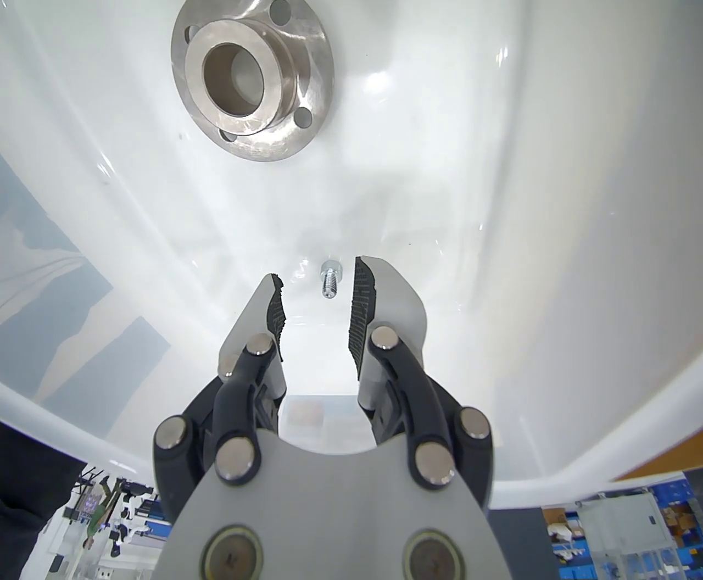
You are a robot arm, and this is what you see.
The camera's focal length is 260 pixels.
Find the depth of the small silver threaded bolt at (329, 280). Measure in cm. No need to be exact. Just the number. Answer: 15
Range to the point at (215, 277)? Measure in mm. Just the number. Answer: 166
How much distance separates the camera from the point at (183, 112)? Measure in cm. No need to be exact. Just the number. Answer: 10
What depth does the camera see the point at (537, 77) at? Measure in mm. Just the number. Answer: 87
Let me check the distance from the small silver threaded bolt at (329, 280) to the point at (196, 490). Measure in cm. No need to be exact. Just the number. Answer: 11
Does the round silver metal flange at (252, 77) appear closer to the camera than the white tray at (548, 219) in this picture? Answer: yes
